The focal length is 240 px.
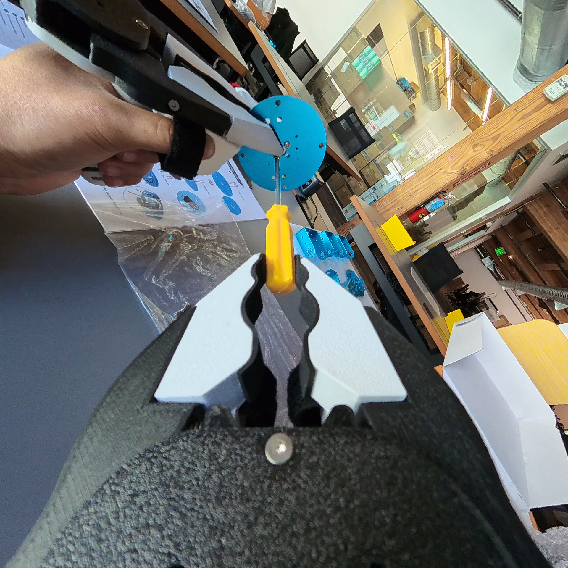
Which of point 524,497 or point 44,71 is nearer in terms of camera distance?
point 44,71

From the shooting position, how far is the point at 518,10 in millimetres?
2830

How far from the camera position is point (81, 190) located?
217mm

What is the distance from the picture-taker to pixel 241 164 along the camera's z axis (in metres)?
0.22

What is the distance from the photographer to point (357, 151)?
2217mm

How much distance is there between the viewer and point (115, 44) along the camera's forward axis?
116 millimetres

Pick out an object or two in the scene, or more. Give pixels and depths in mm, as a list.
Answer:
- small screw (286,143): 208 mm
- yellow screwdriver (278,249): 140 mm

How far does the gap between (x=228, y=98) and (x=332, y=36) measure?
6.02 meters

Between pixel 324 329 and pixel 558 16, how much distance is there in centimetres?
366.6

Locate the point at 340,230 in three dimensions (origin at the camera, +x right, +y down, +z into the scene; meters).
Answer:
(0.665, -0.637, 2.811)

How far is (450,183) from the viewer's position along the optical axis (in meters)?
2.17

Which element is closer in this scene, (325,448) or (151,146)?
(325,448)

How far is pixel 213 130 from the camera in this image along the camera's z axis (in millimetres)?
160

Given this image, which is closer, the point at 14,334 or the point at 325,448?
the point at 325,448

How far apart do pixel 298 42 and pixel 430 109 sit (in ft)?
9.67

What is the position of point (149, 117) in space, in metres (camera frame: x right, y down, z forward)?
(-0.083, -0.104, 0.148)

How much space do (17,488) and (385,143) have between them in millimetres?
4888

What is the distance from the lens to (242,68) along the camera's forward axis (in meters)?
0.92
